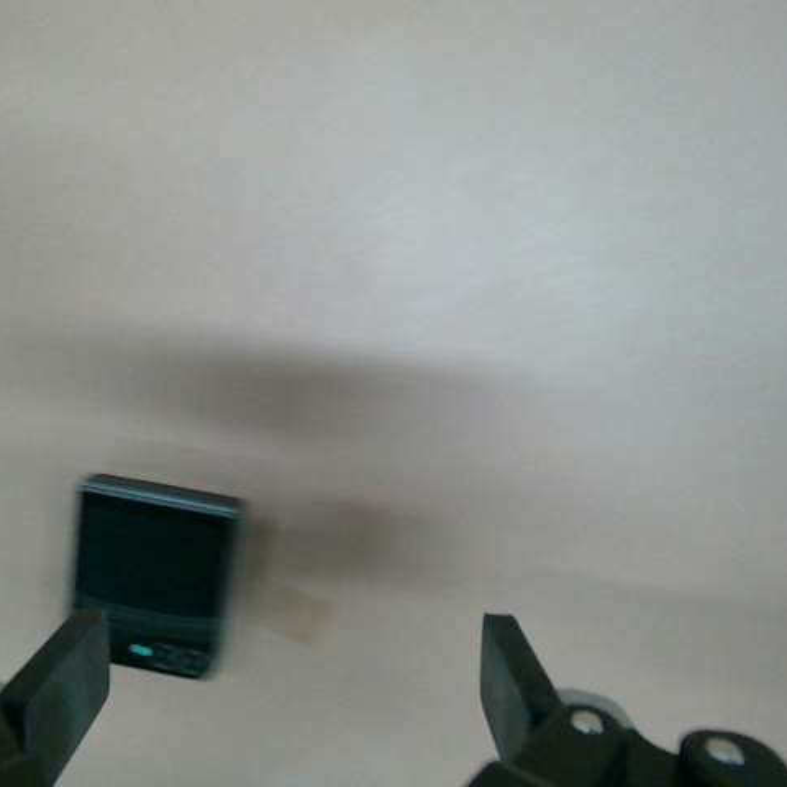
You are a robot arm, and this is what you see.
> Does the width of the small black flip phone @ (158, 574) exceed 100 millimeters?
no
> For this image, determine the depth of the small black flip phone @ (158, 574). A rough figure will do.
around 278 millimeters
